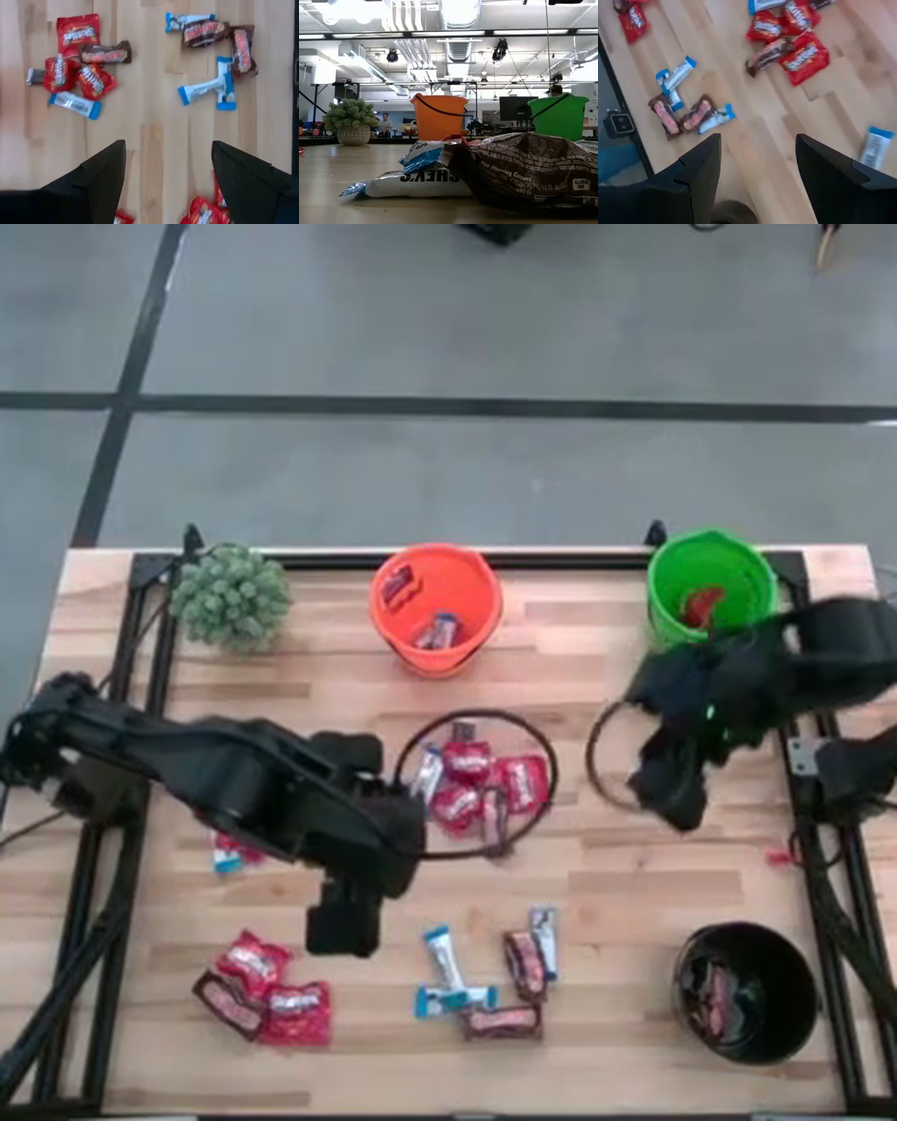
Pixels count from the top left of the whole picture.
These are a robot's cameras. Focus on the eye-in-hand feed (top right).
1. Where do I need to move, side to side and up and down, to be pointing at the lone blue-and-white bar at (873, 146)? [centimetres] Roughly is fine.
19 cm to the right, then 11 cm down
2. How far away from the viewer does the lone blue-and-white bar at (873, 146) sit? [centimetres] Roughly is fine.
around 32 cm
